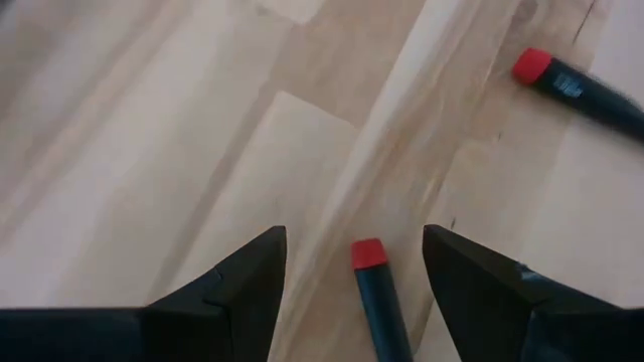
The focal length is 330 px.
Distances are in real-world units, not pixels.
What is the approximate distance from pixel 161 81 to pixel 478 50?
0.155 m

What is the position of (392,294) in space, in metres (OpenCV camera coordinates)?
(0.027, 0.044, 0.129)

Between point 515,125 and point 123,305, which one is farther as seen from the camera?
point 515,125

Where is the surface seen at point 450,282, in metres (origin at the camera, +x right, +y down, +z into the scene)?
(0.033, 0.026, 0.086)

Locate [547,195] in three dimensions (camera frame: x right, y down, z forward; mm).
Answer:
(103, 6, 148)

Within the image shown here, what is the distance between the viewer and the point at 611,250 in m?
0.145

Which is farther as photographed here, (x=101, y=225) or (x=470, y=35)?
(x=470, y=35)

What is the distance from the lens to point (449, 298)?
0.283ft

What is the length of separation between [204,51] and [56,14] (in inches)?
2.95

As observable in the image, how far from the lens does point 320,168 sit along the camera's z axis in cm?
14.7

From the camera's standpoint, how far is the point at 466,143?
152mm

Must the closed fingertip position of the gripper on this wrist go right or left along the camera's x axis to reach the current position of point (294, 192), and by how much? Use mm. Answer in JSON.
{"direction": "left", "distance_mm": 23}

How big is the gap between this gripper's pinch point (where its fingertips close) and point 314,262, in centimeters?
3.7

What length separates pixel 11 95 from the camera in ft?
0.488

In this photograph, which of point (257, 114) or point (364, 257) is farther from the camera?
point (257, 114)

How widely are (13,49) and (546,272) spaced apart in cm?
26.5

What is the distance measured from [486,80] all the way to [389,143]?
59 millimetres

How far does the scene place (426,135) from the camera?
5.98 inches

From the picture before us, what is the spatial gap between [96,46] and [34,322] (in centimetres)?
16.4

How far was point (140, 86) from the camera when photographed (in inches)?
5.97

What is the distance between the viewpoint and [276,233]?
0.098 meters

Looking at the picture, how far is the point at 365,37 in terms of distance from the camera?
0.160 metres

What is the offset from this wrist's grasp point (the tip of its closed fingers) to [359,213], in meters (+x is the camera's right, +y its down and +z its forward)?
(0.005, -0.005, 0.035)

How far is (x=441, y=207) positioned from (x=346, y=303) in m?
0.059

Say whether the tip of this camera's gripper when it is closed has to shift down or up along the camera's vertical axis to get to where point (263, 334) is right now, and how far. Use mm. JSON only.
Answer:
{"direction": "down", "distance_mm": 19}
